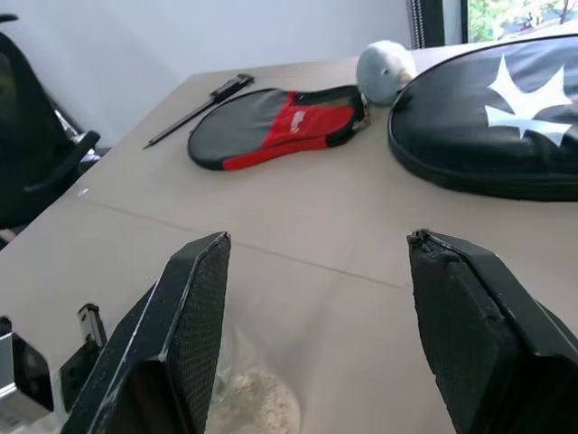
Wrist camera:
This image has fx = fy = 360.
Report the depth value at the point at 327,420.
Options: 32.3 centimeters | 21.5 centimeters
21.5 centimeters
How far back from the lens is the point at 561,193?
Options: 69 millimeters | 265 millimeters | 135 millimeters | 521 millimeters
265 millimeters
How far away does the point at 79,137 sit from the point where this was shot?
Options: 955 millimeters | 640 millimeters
955 millimeters
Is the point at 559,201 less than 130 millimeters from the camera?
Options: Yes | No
No
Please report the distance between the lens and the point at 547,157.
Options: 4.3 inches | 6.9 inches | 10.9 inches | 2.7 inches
10.9 inches
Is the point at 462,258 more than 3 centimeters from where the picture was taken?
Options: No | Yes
Yes
